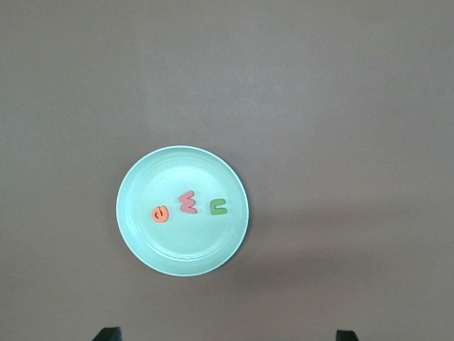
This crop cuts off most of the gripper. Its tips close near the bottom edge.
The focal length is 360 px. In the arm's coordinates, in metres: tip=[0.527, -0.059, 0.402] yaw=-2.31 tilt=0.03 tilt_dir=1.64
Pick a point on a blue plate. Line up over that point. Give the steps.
Blue plate: at (182, 200)
Going straight down, the gripper lands at: (250, 211)
Error right in the image ≈ -0.105 m
Error up in the image ≈ 0.018 m
Image right, in the arm's axes = (cos(yaw), sin(yaw)) = (cos(-2.31), sin(-2.31)) = (-0.674, -0.739)
Image up, in the arm's axes = (-sin(yaw), cos(yaw)) = (0.739, -0.674)
Move = error right × image right + error up × image up = -0.105 × (-0.674, -0.739) + 0.018 × (0.739, -0.674) = (0.084, 0.065) m
Goal = tip + move = (0.527, -0.059) + (0.084, 0.065) = (0.611, 0.006) m
Distance to move = √(0.084² + 0.065²) = 0.106 m
Already lined up (within 0.02 m)? 0.106 ≥ 0.02, so no
